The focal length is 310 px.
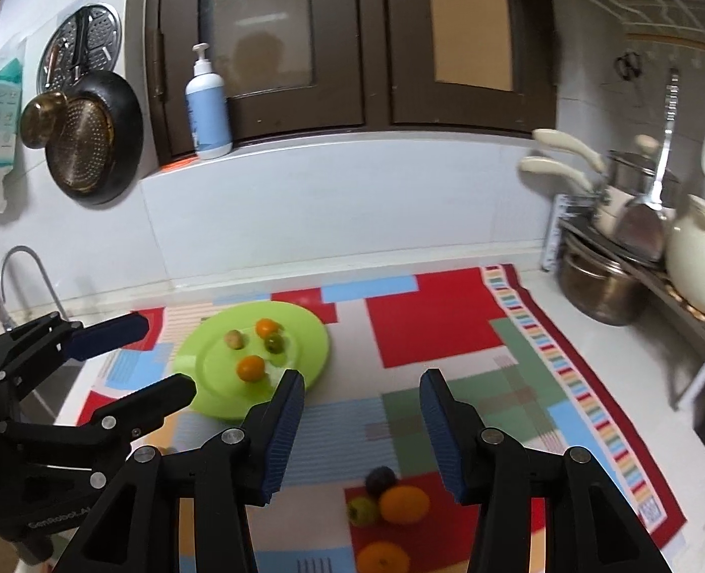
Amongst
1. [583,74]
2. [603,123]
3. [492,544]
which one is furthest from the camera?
[603,123]

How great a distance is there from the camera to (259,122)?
0.434 m

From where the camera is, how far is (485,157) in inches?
17.24

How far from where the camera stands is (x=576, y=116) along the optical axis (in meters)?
0.407

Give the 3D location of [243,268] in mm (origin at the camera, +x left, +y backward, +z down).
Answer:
(181, -496, -31)

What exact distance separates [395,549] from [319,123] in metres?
0.544

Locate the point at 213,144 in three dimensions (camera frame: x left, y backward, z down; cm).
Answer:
(20.5, -39.1, -21.0)

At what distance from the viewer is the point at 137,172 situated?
0.380 meters

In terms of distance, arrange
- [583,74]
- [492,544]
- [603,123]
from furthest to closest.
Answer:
1. [603,123]
2. [583,74]
3. [492,544]

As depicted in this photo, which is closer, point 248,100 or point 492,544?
point 492,544

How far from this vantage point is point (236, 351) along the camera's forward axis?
0.406 meters

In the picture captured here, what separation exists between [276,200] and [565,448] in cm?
49.8

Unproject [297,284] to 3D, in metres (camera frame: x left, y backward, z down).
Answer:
(0.090, -0.505, -0.003)

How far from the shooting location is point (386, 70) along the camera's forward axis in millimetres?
410

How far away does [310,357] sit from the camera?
37.9cm

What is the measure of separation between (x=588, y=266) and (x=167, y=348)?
0.682 metres

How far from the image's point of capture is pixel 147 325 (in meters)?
0.152

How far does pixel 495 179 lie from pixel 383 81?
246 mm

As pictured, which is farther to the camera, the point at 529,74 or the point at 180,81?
the point at 529,74

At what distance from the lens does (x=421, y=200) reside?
1.547 feet

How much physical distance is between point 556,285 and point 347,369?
16.74 inches

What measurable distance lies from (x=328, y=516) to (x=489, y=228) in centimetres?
50.0

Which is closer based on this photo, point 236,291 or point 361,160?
point 361,160
